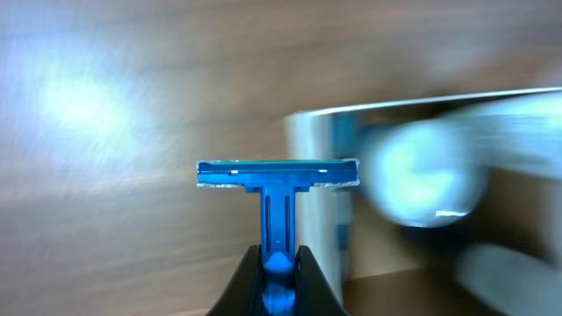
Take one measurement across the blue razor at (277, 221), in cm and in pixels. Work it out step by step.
Real size ≈ 3.6 cm
Edges: (277, 161), (279, 283)
Apparent size = √((279 - 277)² + (283 - 161)²) = 122 px
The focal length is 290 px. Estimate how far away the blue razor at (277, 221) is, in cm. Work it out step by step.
Distance = focal length × real size / apparent size = 290 × 3.6 / 122 = 8.6 cm
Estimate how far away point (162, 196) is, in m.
0.267
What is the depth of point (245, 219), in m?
0.281
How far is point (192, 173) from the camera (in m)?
0.267
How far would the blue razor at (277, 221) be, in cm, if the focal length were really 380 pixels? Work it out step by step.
Distance = focal length × real size / apparent size = 380 × 3.6 / 122 = 11.2 cm
